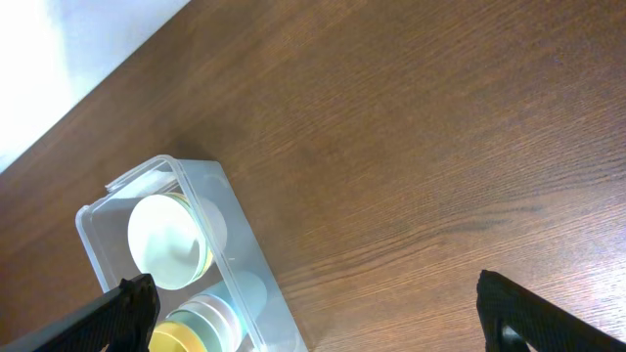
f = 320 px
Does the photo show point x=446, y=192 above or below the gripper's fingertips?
Above
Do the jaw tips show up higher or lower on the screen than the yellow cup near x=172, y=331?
Higher
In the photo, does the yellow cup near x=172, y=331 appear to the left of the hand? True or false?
True
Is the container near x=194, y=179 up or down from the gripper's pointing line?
Down
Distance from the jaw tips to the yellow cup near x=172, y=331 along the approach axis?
0.131 meters
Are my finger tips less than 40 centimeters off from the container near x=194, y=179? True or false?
True
